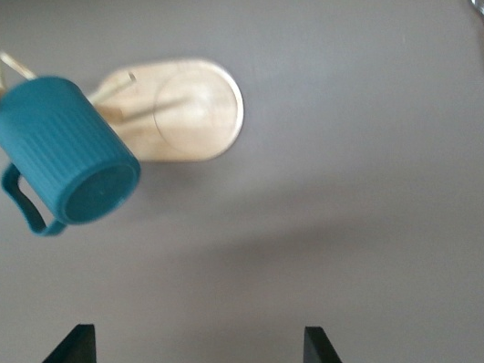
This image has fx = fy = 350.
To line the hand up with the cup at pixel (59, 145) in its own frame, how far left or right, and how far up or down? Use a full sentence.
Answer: Move the gripper 10.6 cm to the left and 9.2 cm up.
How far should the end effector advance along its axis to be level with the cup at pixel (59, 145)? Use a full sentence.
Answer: To be level with the cup at pixel (59, 145), the gripper must still advance 9.4 cm.
